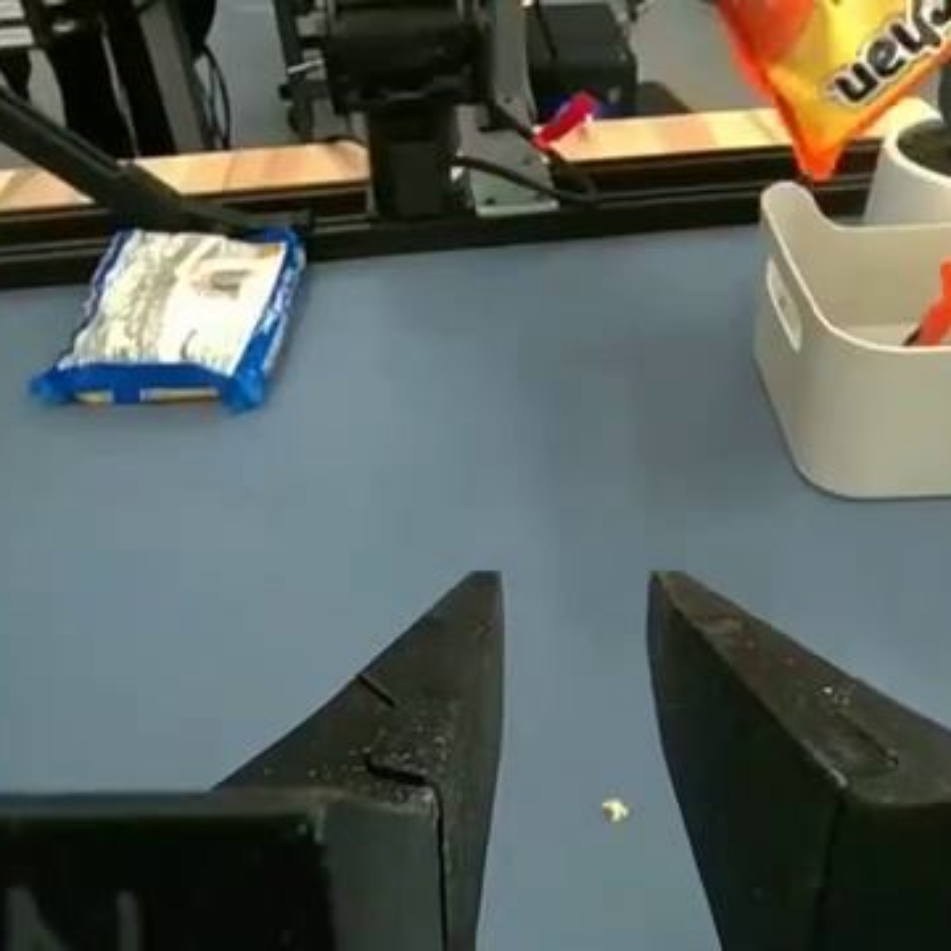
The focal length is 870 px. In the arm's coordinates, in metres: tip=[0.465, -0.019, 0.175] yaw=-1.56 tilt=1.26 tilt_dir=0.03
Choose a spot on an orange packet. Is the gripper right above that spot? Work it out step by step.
Orange packet: pixel (838, 54)
Where the gripper would land: below the picture
Error right in the picture: about 0.089 m
Error up in the picture: about 0.218 m
Picture right, in the arm's axes = (cos(yaw), sin(yaw)) = (cos(-1.56), sin(-1.56)) = (0.011, -1.000)
Picture up, in the arm's axes = (-sin(yaw), cos(yaw)) = (1.000, 0.011)
Move = error right * picture right + error up * picture up = 0.089 * (0.011, -1.000) + 0.218 * (1.000, 0.011) = (0.219, -0.087) m
Target = tip + move = (0.465, -0.019) + (0.219, -0.087) = (0.684, -0.106) m
Distance to move = sqrt(0.219^2 + (-0.087)^2) = 0.236 m
Lined up (within 0.02 m)? 0.236 >= 0.02, so no
